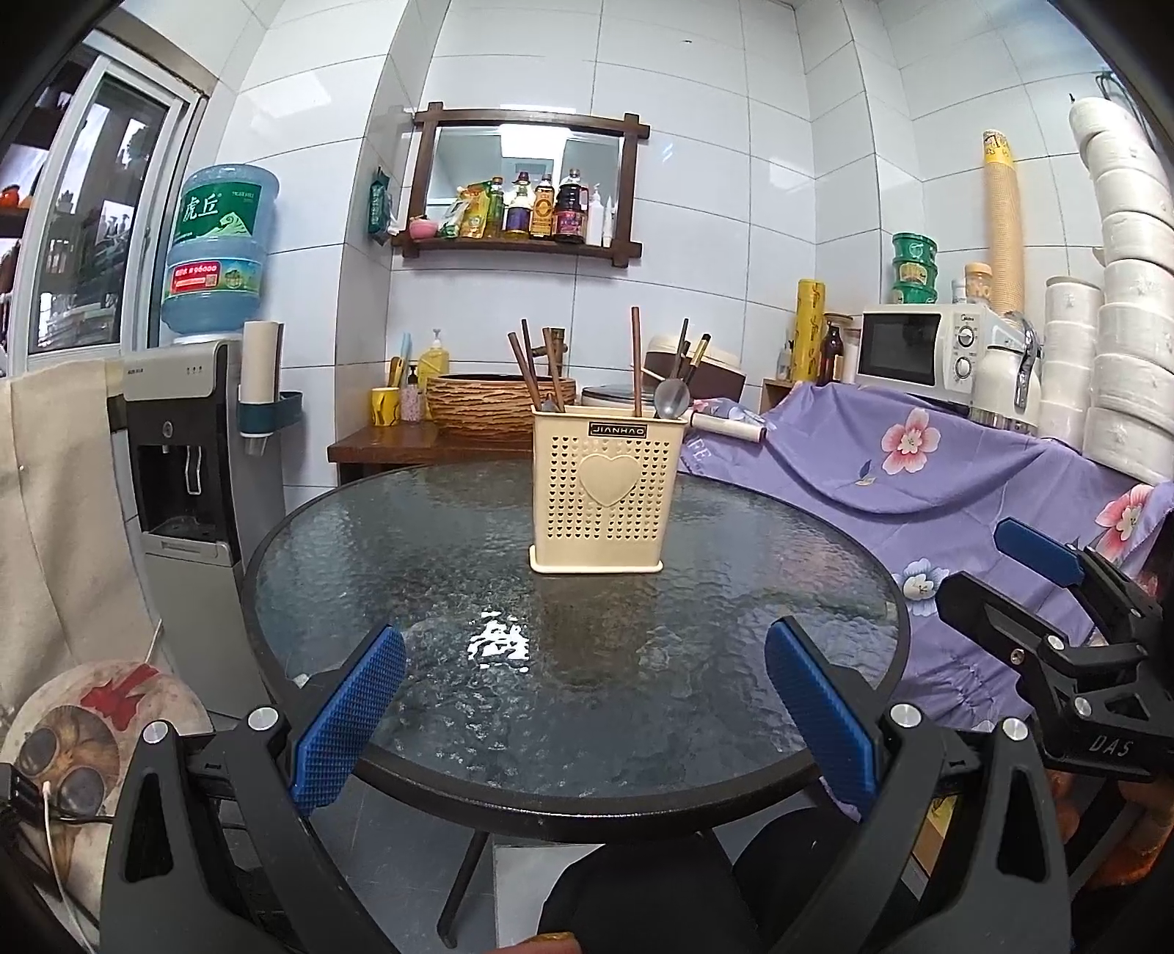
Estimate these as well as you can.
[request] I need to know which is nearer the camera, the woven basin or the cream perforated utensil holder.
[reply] The cream perforated utensil holder
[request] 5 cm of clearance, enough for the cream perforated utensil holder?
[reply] No
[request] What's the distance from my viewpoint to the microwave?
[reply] About 88.3 cm
